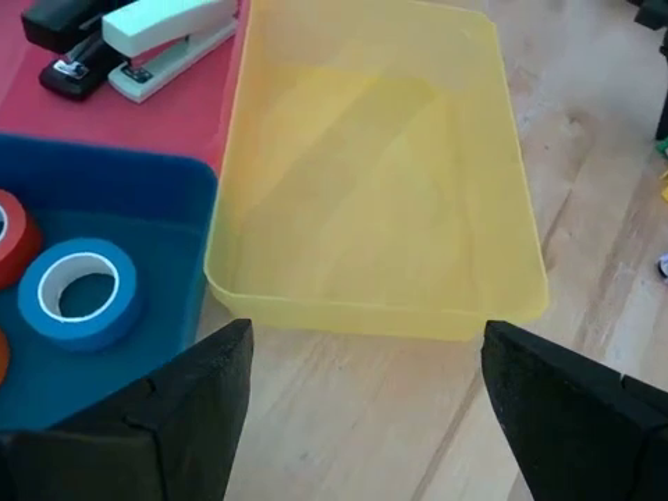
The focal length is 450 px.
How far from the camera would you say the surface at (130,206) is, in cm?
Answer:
That's 28.9 cm.
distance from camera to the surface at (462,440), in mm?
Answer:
About 269 mm from the camera.
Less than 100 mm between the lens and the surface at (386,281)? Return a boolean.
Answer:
false
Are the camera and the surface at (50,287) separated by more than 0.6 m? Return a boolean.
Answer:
false
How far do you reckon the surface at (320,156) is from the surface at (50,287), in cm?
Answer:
Estimated: 20.4 cm.
